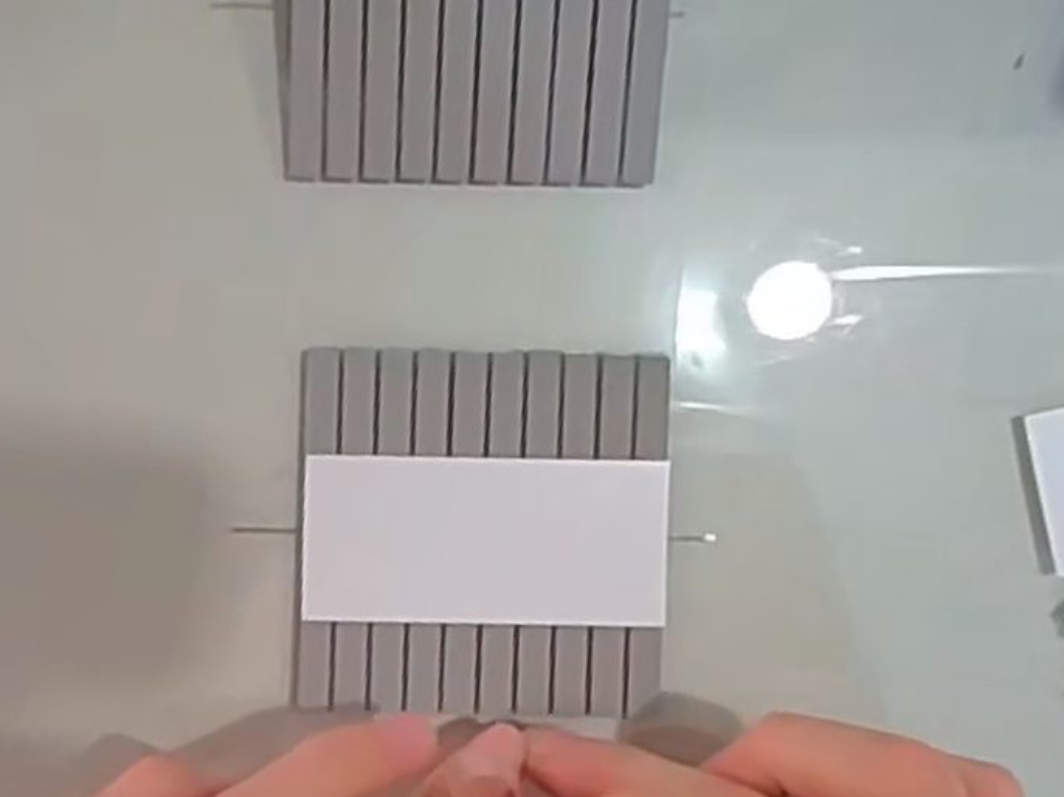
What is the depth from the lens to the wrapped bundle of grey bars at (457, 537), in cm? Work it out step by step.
Edges: (481, 350), (481, 718)
True span across the line of sight ≈ 7.9 cm
Apparent span = 718 - 350 = 368 px
Focal length ≈ 1240 px
Depth = focal length × true span / apparent span = 1240 × 7.9 / 368 = 26.6 cm
